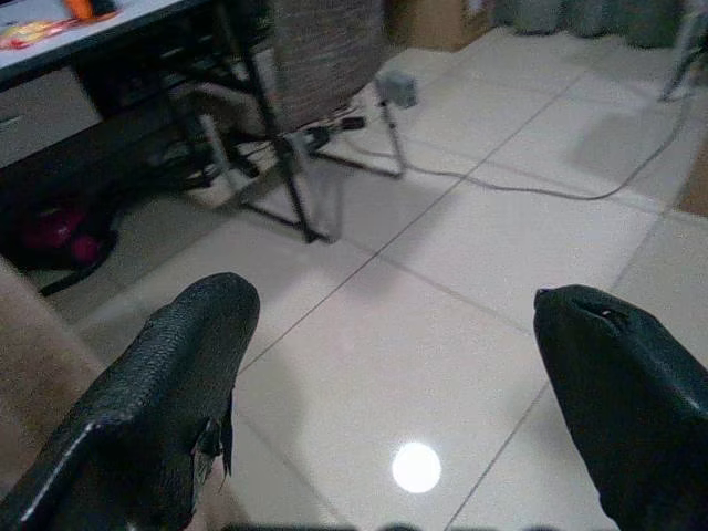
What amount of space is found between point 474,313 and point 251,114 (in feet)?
2.386

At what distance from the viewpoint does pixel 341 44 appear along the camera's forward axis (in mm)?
1035

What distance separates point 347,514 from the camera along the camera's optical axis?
83.8cm

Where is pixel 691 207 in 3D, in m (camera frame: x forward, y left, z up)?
(1.165, -0.858, 0.150)

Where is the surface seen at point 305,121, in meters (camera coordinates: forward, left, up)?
(1.109, 0.131, 0.353)

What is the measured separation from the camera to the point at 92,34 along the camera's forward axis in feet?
2.495

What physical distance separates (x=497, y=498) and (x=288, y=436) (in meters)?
0.430

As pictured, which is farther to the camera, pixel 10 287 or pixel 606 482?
pixel 10 287

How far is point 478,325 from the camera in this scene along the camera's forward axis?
105.1cm

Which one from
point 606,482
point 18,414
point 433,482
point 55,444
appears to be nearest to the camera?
point 55,444

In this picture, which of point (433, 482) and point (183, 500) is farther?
point (433, 482)

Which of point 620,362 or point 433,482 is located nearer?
point 620,362

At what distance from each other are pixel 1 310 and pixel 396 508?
2.289 ft

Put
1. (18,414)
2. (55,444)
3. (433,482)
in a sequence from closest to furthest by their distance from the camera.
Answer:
(55,444)
(18,414)
(433,482)

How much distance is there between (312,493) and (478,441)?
13.27 inches

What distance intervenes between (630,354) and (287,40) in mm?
1003

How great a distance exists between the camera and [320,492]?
872mm

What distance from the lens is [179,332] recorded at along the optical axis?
0.071m

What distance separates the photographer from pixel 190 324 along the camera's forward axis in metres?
0.073

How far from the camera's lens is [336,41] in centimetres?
102.0

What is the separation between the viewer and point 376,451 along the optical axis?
905mm

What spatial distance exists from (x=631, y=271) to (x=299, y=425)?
2.790 feet

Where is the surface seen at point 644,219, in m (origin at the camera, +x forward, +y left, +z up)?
(1.178, -0.743, 0.119)
